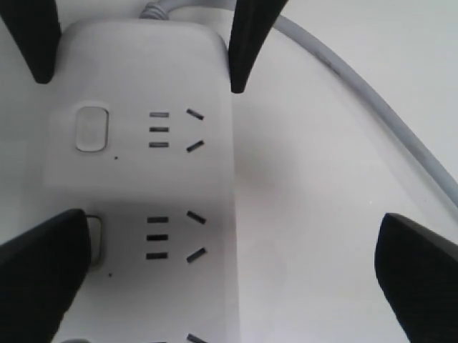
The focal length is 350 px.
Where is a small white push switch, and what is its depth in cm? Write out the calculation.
Position in the image: (91, 118)
Endpoints: (91, 106), (91, 151)
Size in the image = 151 - 106 = 45 px
Actual size ≈ 1.9 cm
Distance from the camera = focal length * actual size / size in the image = 350 * 1.9 / 45 = 14.8 cm
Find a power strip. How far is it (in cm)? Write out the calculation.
Position in the image: (139, 150)
Endpoints: (43, 186), (233, 179)
Size in the image = sqrt((233 - 43)^2 + (186 - 179)^2) = 190 px
Actual size ≈ 7.2 cm
Distance from the camera = focal length * actual size / size in the image = 350 * 7.2 / 190 = 13.3 cm
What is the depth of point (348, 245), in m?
0.175
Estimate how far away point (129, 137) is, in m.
0.141
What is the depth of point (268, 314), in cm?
16.2
